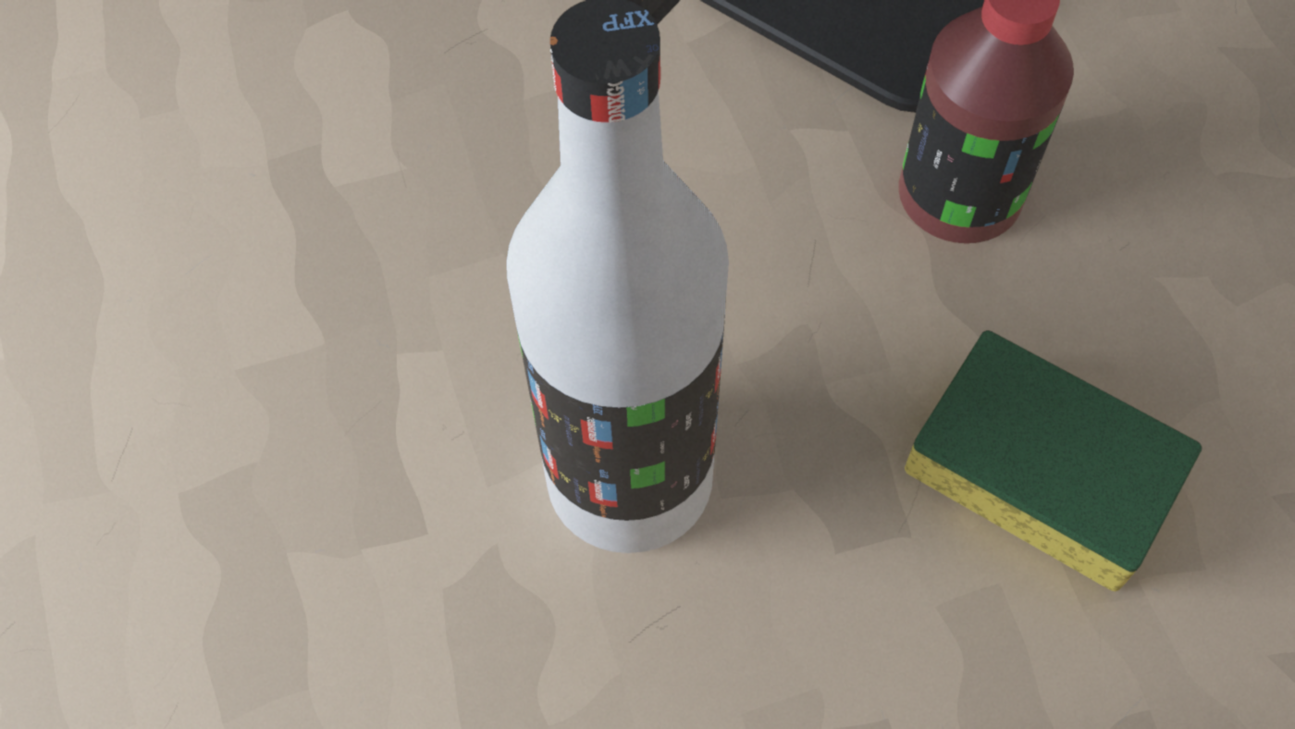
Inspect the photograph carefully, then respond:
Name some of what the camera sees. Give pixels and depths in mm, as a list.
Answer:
- bottle (619,297): 457 mm

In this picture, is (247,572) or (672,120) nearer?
(247,572)

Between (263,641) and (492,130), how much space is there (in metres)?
0.285

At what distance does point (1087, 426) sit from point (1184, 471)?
44mm

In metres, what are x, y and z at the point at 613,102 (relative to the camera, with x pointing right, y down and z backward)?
(-0.009, -0.071, -0.389)

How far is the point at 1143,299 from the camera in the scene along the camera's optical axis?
695 millimetres

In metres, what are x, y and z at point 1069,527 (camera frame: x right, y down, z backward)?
(0.179, 0.069, -0.607)

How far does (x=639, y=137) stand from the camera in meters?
0.409

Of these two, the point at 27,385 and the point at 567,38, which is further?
the point at 27,385

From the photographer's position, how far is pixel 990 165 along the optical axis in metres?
0.651

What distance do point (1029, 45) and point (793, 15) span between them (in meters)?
0.187

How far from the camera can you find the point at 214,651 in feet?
2.034

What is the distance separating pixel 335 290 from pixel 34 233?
6.23 inches

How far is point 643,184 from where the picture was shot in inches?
16.87

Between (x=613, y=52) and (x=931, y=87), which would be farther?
(x=931, y=87)

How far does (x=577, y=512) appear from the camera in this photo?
0.614 m

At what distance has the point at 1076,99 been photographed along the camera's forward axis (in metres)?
0.751

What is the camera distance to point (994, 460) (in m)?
0.622
